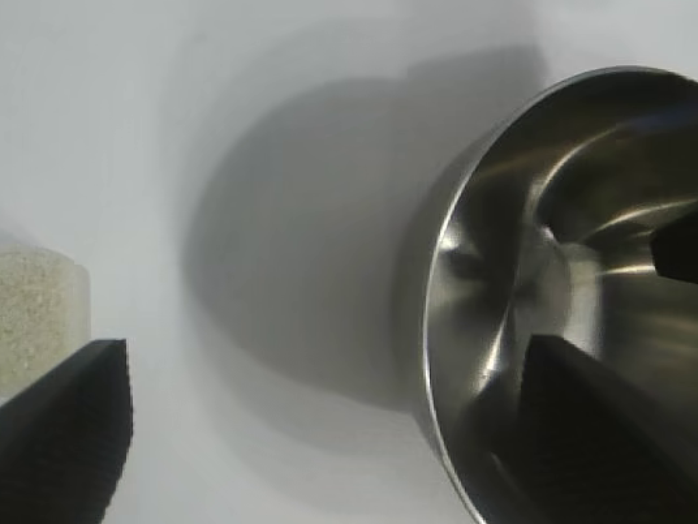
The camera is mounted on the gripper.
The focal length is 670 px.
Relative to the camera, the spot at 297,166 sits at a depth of 13.3 inches.
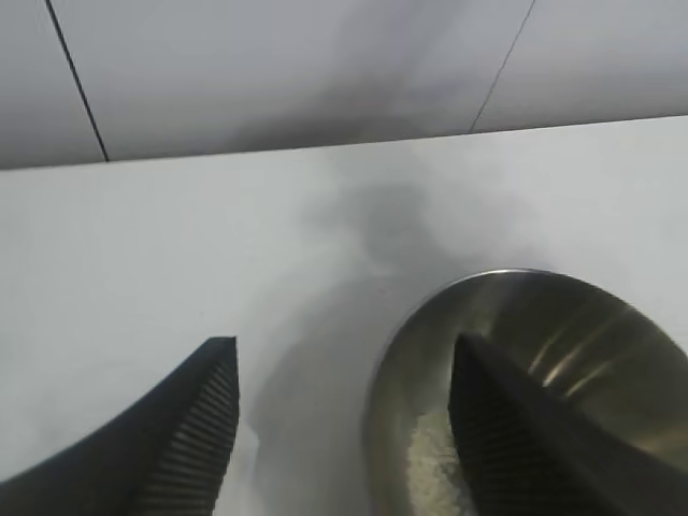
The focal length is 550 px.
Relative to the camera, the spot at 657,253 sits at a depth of 18.6 inches.
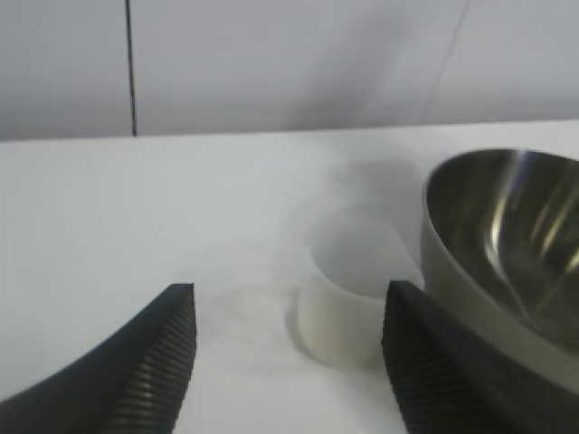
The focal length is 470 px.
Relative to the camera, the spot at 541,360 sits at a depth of 9.1 inches.
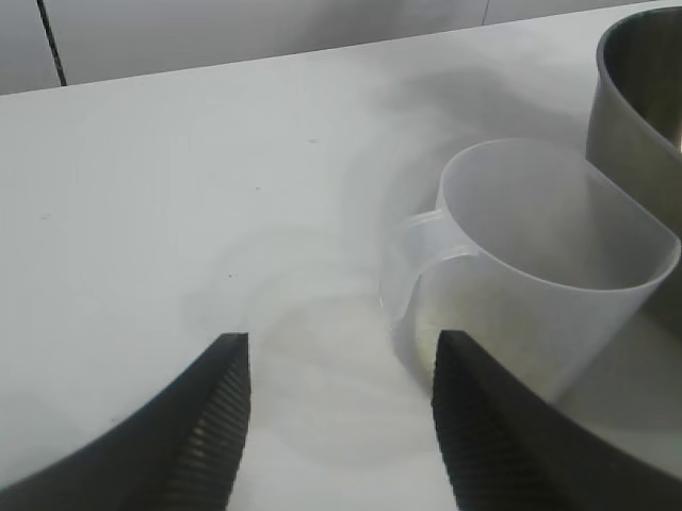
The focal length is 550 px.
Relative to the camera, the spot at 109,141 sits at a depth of 12.1 inches.
